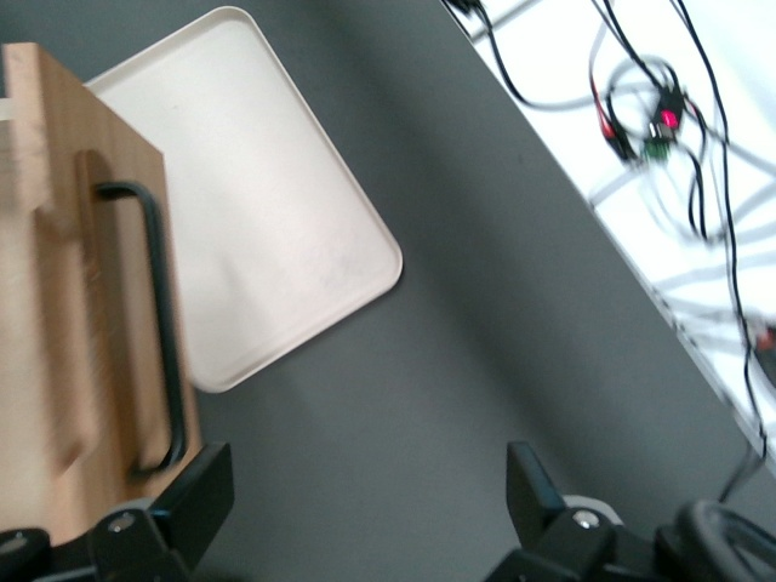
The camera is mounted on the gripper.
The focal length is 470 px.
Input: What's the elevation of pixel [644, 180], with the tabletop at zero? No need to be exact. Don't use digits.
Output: Zero millimetres
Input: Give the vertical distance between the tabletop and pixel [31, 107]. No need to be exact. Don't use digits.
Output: Two hundred sixty-eight millimetres
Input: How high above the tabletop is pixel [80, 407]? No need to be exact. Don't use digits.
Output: Two hundred sixty-five millimetres
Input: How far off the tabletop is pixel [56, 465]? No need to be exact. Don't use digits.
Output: Two hundred eighty-one millimetres
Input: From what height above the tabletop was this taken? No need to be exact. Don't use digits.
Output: Five hundred twenty-five millimetres
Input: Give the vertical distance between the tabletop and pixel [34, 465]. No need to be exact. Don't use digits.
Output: Two hundred seventy-six millimetres
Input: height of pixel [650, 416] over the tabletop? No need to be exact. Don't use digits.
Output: Zero millimetres
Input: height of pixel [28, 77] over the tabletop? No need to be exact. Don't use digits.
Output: Two hundred sixty-seven millimetres
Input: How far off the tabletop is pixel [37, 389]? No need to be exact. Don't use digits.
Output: Two hundred seventy-six millimetres
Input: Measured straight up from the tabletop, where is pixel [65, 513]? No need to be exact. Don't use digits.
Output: Two hundred eighty-five millimetres
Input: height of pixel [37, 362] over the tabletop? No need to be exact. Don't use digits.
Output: Two hundred seventy-five millimetres
